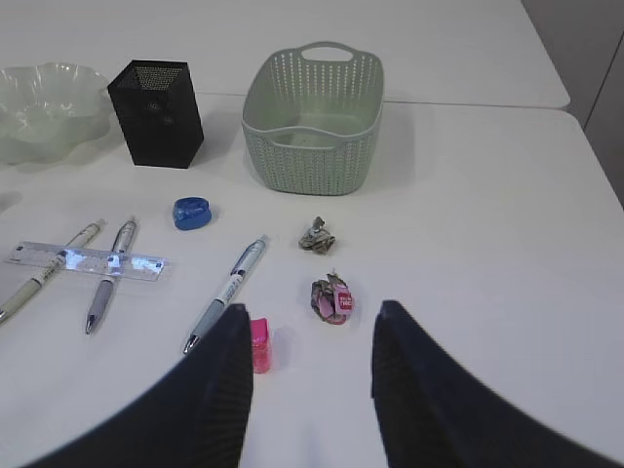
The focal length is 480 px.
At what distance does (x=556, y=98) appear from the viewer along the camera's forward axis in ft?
2.309

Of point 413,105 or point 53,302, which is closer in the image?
point 53,302

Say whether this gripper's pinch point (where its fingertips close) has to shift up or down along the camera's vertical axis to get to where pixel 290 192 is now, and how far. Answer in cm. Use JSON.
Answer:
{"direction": "up", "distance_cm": 5.3}

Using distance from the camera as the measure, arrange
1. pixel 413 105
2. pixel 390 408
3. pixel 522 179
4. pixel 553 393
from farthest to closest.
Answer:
pixel 413 105 → pixel 522 179 → pixel 553 393 → pixel 390 408

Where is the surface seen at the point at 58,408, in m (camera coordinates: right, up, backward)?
(-0.200, -0.151, -0.379)

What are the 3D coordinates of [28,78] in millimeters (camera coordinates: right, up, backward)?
(-420, 202, -711)

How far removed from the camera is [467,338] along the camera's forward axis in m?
0.414

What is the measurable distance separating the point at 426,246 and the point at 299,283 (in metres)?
0.139

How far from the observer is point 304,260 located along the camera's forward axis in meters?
0.487

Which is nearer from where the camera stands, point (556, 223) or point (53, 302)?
point (53, 302)

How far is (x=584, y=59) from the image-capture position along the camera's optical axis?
3.790ft

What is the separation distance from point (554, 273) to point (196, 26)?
789 millimetres

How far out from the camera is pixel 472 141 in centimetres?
63.2

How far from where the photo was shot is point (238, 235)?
1.691ft

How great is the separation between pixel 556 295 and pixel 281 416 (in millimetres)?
272

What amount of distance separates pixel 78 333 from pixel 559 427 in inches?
15.77

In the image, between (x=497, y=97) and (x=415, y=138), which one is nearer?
(x=415, y=138)

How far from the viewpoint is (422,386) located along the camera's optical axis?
0.262 feet

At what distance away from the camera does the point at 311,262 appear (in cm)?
48.4

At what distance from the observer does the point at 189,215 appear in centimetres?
51.3

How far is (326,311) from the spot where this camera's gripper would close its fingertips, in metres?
0.309

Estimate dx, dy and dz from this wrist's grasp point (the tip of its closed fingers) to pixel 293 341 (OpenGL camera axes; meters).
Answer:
(-0.016, -0.085, -0.296)

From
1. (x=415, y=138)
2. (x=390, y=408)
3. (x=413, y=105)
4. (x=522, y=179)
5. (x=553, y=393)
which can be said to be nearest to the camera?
(x=390, y=408)

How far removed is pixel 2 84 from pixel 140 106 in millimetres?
294

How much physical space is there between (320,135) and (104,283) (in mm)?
254

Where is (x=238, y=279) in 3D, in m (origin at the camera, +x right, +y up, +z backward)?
(-0.073, -0.062, -0.460)

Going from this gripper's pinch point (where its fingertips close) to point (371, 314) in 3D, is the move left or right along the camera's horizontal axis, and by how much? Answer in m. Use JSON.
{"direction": "right", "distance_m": 0.054}
